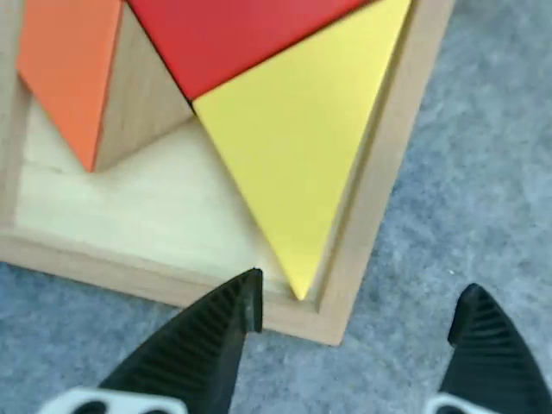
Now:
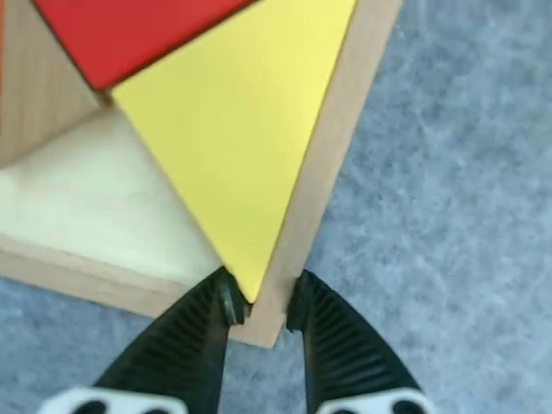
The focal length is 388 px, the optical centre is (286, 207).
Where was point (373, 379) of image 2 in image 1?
on the gripper
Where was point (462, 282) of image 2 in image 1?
out of view
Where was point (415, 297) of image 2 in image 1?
out of view
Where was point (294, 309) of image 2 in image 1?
on the gripper
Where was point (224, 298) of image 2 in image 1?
on the gripper
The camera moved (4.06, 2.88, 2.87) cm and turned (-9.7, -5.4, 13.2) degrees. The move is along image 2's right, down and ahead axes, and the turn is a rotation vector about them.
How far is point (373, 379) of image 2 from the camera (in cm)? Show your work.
Match in image 1: it moves with the camera, so can't triangulate
Depth by eye ≈ 8.2 cm
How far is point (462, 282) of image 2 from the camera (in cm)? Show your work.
Match in image 1: out of view, so can't triangulate
Depth by eye ≈ 12.1 cm
